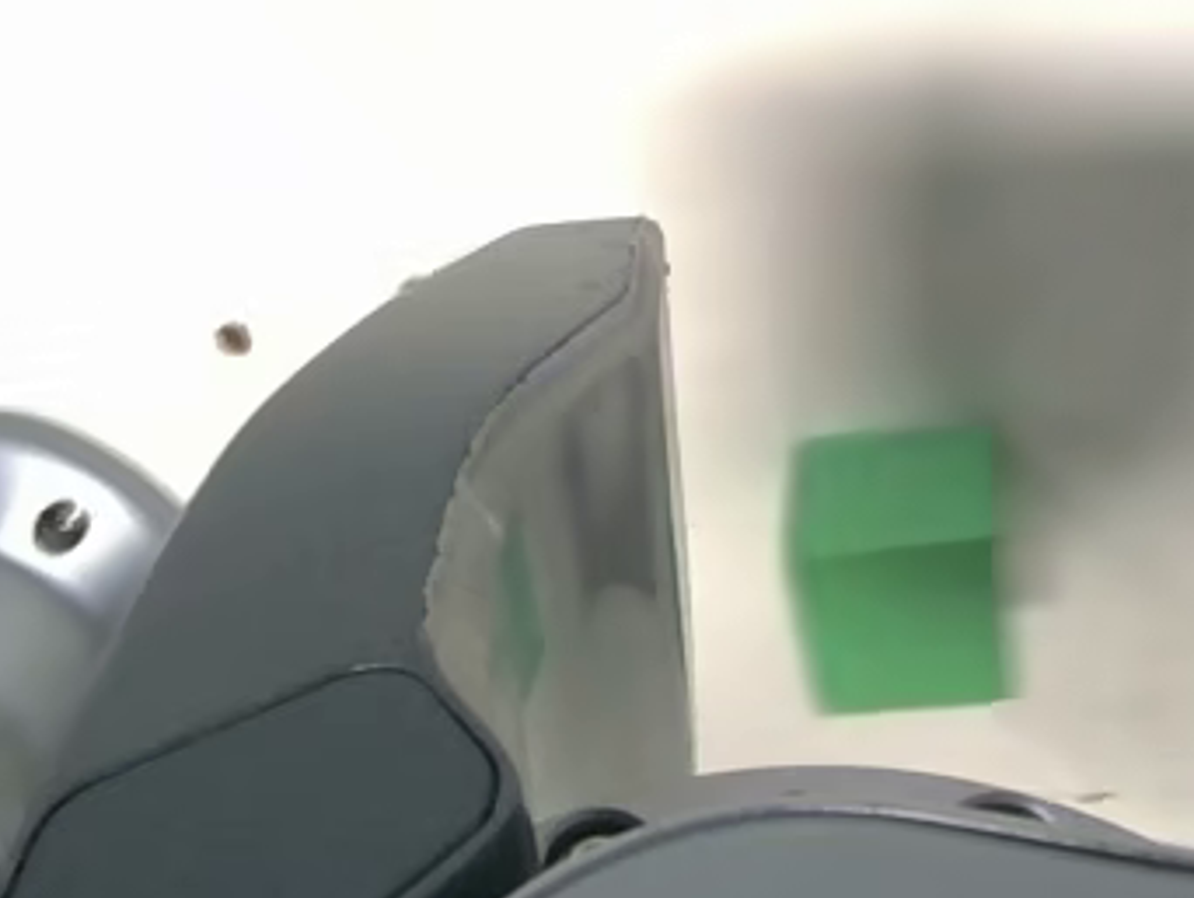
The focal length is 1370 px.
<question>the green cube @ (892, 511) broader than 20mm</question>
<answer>yes</answer>
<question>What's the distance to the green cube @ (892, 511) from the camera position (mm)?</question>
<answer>about 256mm</answer>
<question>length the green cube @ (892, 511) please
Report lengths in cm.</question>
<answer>about 5cm</answer>
